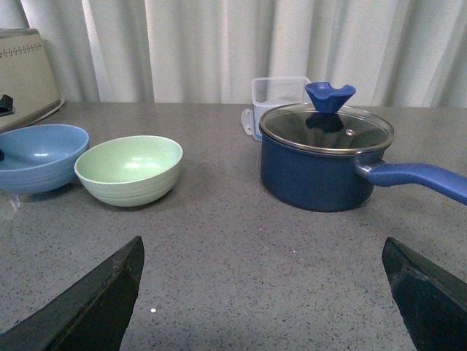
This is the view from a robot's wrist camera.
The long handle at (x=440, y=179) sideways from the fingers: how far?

0.171 m right

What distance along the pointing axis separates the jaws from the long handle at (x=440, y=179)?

0.142 m

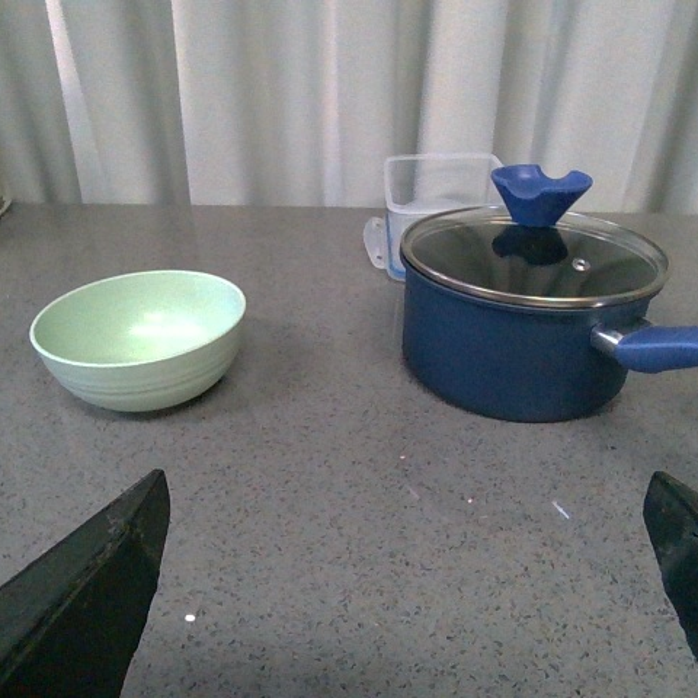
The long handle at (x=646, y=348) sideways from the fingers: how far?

0.144 m right

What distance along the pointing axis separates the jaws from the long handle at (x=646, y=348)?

0.181 m

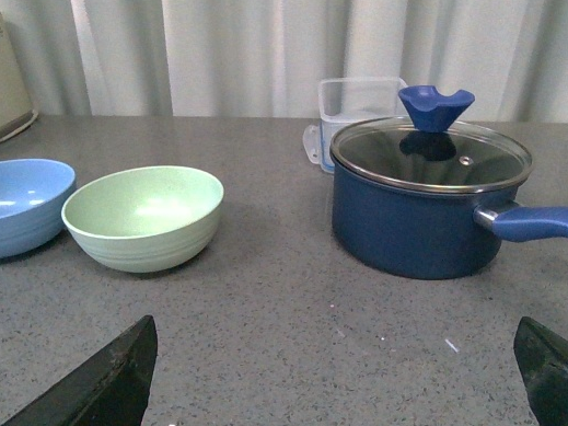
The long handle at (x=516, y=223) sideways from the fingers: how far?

0.143 m right

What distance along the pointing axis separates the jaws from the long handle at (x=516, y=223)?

0.181 m

